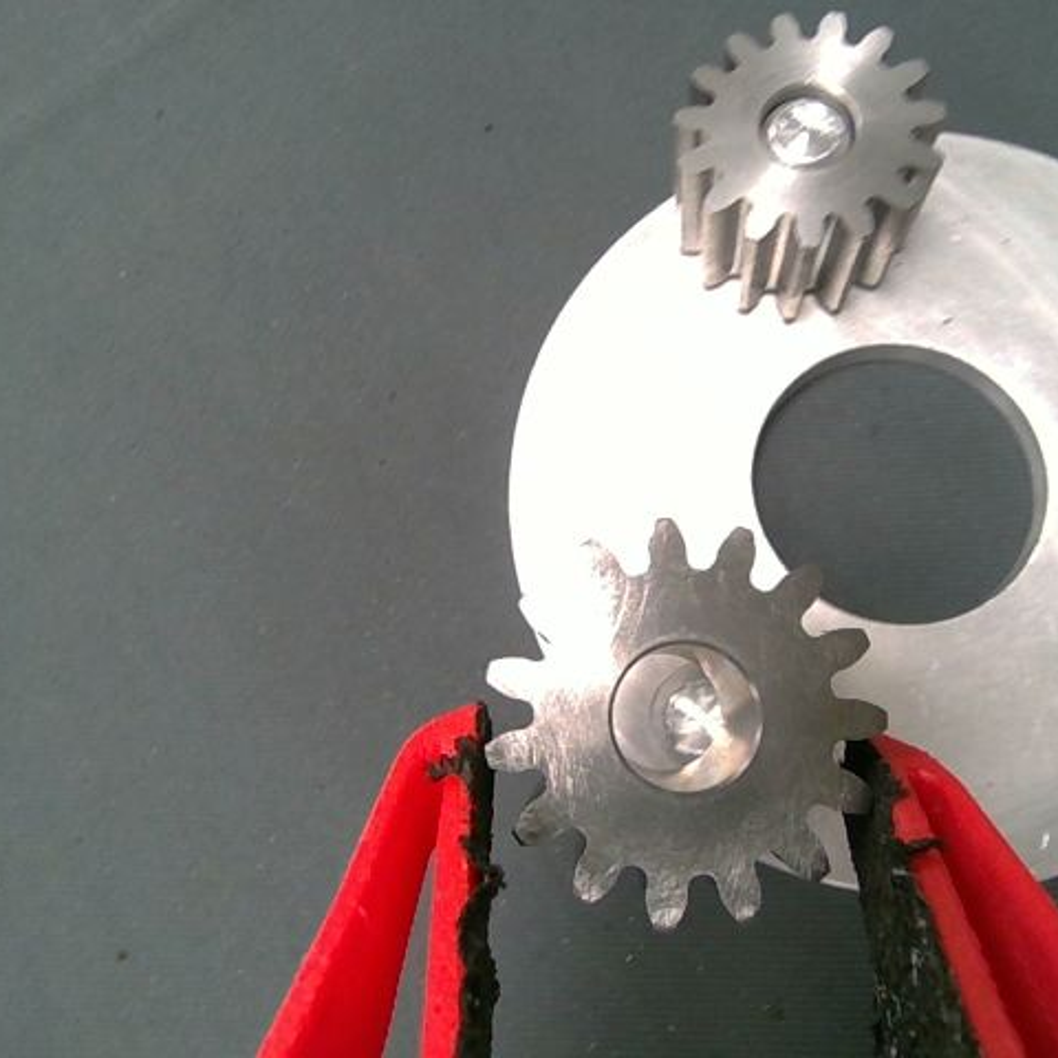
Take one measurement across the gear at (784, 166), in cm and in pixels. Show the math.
True span ≈ 3.9 cm
Endpoints: (679, 170), (939, 162)
Apparent span = √((939 - 679)² + (170 - 162)²) = 260 px
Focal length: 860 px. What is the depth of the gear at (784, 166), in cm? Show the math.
Depth = focal length · true span / apparent span = 860 · 3.9 / 260 = 12.9 cm
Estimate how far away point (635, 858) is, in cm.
8.5
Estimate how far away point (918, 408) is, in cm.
15.5
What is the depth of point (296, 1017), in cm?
6.3
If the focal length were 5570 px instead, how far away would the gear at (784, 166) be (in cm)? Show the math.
Depth = focal length · true span / apparent span = 5570 · 3.9 / 260 = 83.5 cm
